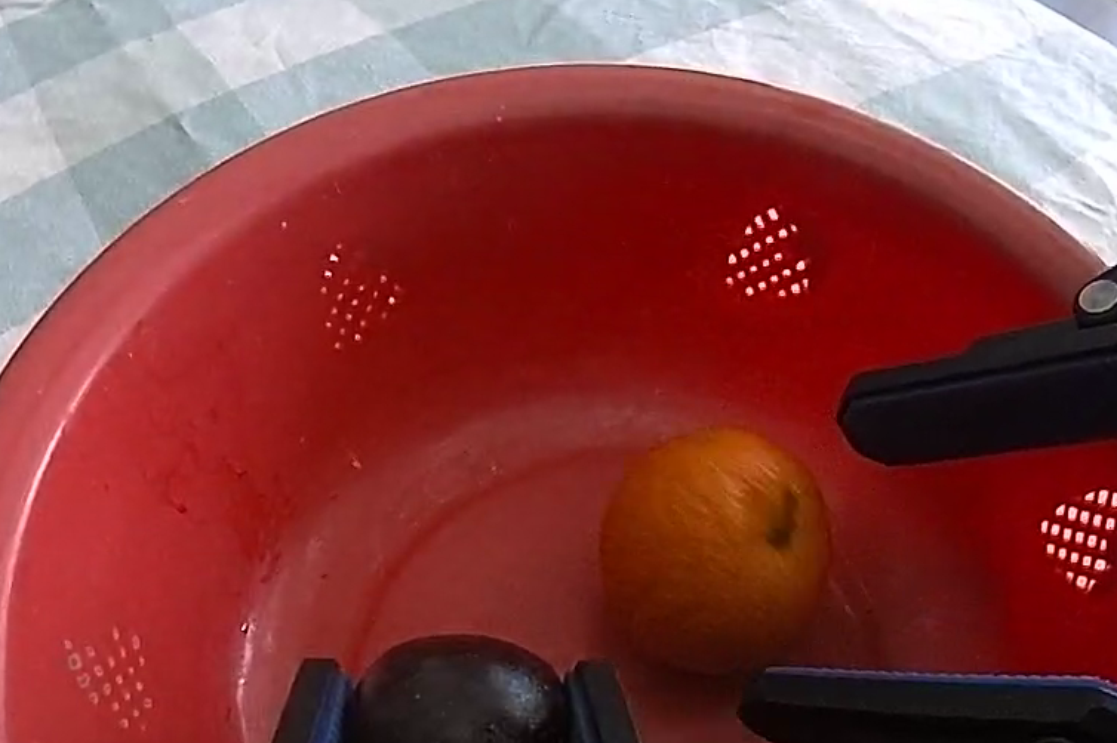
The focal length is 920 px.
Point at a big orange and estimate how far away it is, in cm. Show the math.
Pixel: (716, 529)
Edge pixels: (714, 429), (714, 674)
Apparent size = 674 − 429 = 245 px
Physical size ≈ 3.9 cm
Depth = focal length × physical size / apparent size = 920 × 3.9 / 245 = 14.6 cm
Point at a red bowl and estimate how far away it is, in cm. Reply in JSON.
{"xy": [345, 409], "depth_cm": 16.8}
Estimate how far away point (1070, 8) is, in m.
1.180
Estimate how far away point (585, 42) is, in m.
0.258
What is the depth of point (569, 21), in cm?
26.5
